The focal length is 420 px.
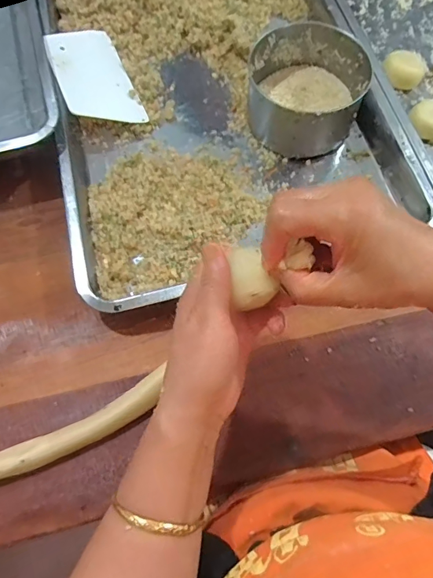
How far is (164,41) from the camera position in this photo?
583 mm

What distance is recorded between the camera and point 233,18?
567mm

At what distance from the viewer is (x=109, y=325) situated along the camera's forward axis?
45.1cm

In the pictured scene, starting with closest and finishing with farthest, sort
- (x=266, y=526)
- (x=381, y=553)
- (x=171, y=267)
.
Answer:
(x=381, y=553) → (x=266, y=526) → (x=171, y=267)

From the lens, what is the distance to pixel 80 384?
42.6cm

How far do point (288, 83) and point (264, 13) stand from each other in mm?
157

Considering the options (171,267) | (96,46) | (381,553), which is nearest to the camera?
(381,553)

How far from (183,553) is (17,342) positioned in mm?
274

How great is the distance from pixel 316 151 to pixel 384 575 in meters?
0.446

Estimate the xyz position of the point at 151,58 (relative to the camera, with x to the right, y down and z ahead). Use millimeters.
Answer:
(-90, -318, 577)

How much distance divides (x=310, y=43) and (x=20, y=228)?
418 millimetres

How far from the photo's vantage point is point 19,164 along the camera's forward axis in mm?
497

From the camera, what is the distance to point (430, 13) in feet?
2.113

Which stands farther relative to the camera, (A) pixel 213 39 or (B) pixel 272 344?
(A) pixel 213 39

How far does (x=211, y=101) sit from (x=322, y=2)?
0.216m

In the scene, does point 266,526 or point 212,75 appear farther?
point 212,75

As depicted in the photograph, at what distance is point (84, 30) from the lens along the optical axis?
1.820ft

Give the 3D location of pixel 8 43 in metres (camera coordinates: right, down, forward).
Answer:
(-0.281, -0.333, 0.566)

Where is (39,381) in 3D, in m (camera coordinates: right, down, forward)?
(-0.181, 0.094, 0.428)

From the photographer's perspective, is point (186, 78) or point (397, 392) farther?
point (186, 78)

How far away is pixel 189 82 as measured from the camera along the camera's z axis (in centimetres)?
57.1

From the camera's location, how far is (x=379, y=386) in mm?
441

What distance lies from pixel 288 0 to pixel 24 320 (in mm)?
577
